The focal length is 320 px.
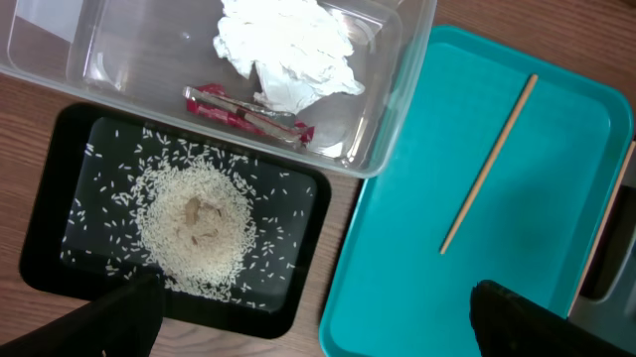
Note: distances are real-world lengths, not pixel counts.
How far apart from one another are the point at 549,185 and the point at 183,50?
45.9 cm

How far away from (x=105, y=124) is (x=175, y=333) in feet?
0.80

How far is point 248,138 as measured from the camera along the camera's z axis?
0.33 m

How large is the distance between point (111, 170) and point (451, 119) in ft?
1.26

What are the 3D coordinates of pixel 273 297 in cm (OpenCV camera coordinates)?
(-5.2, 13.8, 37.4)

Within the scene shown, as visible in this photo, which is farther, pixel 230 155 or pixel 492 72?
pixel 492 72

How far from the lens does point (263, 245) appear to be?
1.202 ft

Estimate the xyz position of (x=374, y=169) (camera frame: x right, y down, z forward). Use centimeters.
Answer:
(4.7, -0.9, 27.4)

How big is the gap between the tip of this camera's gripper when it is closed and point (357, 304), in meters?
0.32

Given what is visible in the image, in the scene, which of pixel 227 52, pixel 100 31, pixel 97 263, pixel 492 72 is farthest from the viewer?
pixel 492 72

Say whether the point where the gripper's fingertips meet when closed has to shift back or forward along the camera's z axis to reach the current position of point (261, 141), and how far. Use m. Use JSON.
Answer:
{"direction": "forward", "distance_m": 0.224}

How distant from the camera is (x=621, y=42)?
400mm

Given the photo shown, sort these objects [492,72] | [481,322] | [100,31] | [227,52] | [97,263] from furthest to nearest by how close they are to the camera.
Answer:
[492,72]
[97,263]
[100,31]
[227,52]
[481,322]

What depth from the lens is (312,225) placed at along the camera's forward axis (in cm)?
37.1

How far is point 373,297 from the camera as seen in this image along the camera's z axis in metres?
0.39

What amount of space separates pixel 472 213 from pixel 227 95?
31.7cm

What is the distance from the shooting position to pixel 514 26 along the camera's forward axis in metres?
0.38

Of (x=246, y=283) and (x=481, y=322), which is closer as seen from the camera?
(x=481, y=322)

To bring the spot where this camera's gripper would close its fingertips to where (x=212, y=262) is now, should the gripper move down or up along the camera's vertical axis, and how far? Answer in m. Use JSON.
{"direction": "down", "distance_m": 0.059}

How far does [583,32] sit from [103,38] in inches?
21.67

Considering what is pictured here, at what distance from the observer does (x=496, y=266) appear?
0.40 m

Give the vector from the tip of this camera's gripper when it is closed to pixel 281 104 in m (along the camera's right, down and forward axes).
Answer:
(-0.036, -0.108, 0.227)

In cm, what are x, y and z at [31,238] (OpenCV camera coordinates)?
(-29.5, 6.1, 32.8)

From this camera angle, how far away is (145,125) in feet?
1.11

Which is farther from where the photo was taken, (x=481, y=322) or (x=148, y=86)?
(x=148, y=86)

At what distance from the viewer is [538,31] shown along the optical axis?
386 millimetres

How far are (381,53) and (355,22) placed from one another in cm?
4.4
